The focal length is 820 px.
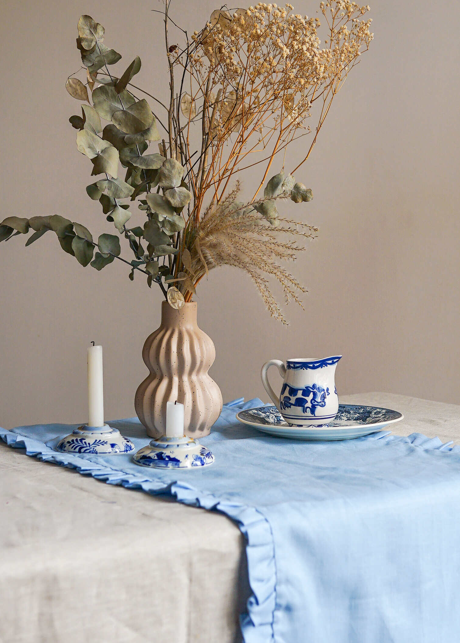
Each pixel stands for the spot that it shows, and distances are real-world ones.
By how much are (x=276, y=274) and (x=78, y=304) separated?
4.30 ft

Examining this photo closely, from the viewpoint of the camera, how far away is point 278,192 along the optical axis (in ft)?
3.77

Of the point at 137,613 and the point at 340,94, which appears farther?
the point at 340,94

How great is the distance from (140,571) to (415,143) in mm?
2250

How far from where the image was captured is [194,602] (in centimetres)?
72

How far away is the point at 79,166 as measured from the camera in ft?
7.65

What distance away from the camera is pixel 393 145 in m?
2.67

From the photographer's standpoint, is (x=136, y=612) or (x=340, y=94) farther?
(x=340, y=94)

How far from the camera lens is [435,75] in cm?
267

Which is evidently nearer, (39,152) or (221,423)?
(221,423)

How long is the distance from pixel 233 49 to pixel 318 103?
1.49m

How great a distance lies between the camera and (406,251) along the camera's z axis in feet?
8.80

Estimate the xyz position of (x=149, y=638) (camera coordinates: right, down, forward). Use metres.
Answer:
(-0.07, 0.27, 0.69)

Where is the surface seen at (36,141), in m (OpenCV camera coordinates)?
(-0.53, -0.49, 2.27)

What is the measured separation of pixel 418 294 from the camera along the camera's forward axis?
2.70 meters

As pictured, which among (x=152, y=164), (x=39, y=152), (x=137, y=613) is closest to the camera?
(x=137, y=613)

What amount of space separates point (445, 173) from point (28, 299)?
1399mm

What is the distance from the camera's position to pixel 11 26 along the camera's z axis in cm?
224

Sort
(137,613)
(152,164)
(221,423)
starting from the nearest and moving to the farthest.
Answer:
(137,613), (152,164), (221,423)

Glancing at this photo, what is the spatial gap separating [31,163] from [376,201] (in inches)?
43.2

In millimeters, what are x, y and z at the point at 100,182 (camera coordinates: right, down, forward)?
(-177, -189, 1127)

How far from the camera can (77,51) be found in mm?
2268

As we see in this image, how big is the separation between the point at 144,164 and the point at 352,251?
163 cm
